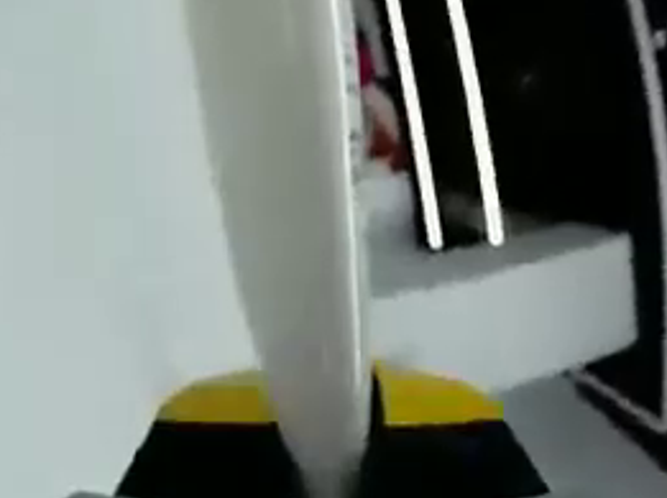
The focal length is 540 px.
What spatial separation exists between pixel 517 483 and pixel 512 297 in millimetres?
3111

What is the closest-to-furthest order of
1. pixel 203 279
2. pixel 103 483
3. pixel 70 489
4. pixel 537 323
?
pixel 70 489 < pixel 103 483 < pixel 203 279 < pixel 537 323

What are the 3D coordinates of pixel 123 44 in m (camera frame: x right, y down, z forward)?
(-0.170, -0.157, 0.389)

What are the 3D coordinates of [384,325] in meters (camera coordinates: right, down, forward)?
(0.283, 0.437, 3.038)

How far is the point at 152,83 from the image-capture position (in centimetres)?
46.5

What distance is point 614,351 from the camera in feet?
10.188

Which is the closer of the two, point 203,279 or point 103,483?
point 103,483

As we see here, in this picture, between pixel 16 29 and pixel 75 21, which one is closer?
pixel 16 29

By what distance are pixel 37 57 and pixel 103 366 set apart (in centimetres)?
16.5

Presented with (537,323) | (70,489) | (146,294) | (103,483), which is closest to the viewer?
(70,489)

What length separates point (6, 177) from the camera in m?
0.197

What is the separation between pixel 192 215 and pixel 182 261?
0.084 metres

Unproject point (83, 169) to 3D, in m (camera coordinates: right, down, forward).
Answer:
(-0.143, -0.040, 0.285)

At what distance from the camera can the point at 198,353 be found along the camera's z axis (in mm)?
482

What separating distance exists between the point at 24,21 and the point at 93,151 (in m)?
0.101

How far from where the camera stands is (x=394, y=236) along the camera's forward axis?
15.749ft

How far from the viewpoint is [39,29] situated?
0.234 meters

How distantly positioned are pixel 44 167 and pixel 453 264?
3053mm

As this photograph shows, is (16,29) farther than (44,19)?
No

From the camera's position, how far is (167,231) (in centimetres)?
45.7

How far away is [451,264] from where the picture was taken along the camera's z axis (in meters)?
3.172

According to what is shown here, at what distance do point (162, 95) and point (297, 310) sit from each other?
1.570 feet

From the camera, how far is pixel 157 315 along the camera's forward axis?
389 millimetres
